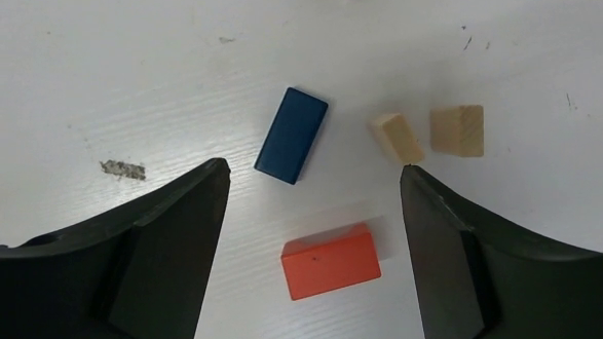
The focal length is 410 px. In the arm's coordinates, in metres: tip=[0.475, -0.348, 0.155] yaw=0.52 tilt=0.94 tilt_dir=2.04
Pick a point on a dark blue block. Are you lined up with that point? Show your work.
Dark blue block: pixel (298, 121)
Spot straight below the gripper: (308, 160)
Gap right in the picture ~ -0.007 m
Gap up in the picture ~ 0.026 m
Picture right, in the arm's axes = (cos(yaw), sin(yaw)) = (cos(0.52), sin(0.52)) = (0.868, 0.497)
Picture up, in the arm's axes = (-sin(yaw), cos(yaw)) = (-0.497, 0.868)
Move = gap right * picture right + gap up * picture up = -0.007 * (0.868, 0.497) + 0.026 * (-0.497, 0.868) = (-0.019, 0.019) m
Goal = tip + move = (0.475, -0.348) + (-0.019, 0.019) = (0.456, -0.329) m
Distance to move = sqrt((-0.019)**2 + 0.019**2) = 0.027 m
Lined up (within 0.02 m)? 0.027 >= 0.02, so no
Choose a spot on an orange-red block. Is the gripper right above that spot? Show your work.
Orange-red block: pixel (336, 263)
Spot straight below the gripper: (308, 160)
Gap right in the picture ~ 0.019 m
Gap up in the picture ~ -0.064 m
Picture right, in the arm's axes = (cos(yaw), sin(yaw)) = (cos(0.52), sin(0.52)) = (0.868, 0.497)
Picture up, in the arm's axes = (-sin(yaw), cos(yaw)) = (-0.497, 0.868)
Move = gap right * picture right + gap up * picture up = 0.019 * (0.868, 0.497) + (-0.064) * (-0.497, 0.868) = (0.048, -0.046) m
Goal = tip + move = (0.475, -0.348) + (0.048, -0.046) = (0.523, -0.394) m
Distance to move = sqrt(0.048**2 + (-0.046)**2) = 0.066 m
Lined up (within 0.02 m)? 0.066 >= 0.02, so no
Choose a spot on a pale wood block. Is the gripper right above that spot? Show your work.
Pale wood block: pixel (457, 126)
Spot straight below the gripper: (308, 160)
Gap right in the picture ~ 0.084 m
Gap up in the picture ~ 0.021 m
Picture right, in the arm's axes = (cos(yaw), sin(yaw)) = (cos(0.52), sin(0.52)) = (0.868, 0.497)
Picture up, in the arm's axes = (-sin(yaw), cos(yaw)) = (-0.497, 0.868)
Move = gap right * picture right + gap up * picture up = 0.084 * (0.868, 0.497) + 0.021 * (-0.497, 0.868) = (0.062, 0.060) m
Goal = tip + move = (0.475, -0.348) + (0.062, 0.060) = (0.537, -0.288) m
Distance to move = sqrt(0.062**2 + 0.060**2) = 0.086 m
Lined up (within 0.02 m)? 0.086 >= 0.02, so no
